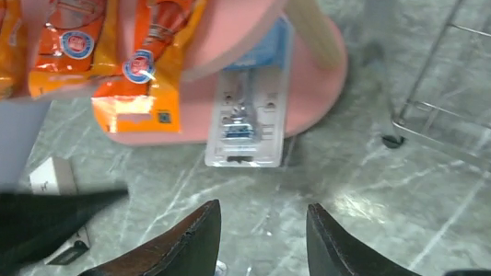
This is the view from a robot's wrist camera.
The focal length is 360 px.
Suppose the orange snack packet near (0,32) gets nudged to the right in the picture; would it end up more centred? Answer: yes
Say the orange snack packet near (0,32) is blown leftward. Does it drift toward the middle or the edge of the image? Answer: the edge
